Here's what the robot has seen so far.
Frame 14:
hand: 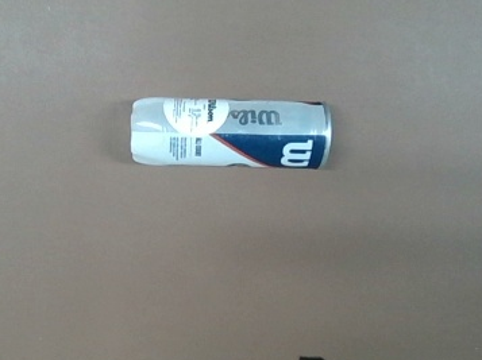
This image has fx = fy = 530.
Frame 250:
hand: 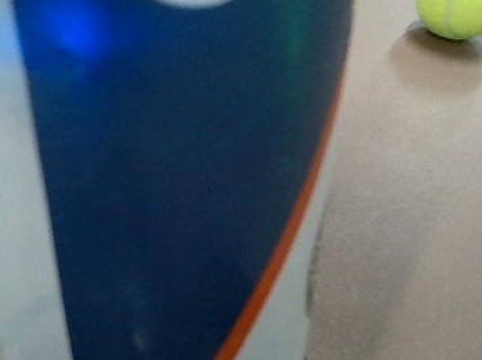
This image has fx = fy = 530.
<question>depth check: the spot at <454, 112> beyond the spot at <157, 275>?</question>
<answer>yes</answer>
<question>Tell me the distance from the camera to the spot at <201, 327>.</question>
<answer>7.3 centimetres</answer>
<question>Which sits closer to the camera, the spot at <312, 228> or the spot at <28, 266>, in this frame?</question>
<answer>the spot at <28, 266></answer>
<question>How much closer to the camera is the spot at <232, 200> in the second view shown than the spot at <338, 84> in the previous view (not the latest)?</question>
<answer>56.5 centimetres</answer>
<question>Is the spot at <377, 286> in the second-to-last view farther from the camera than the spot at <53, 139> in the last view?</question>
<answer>yes</answer>
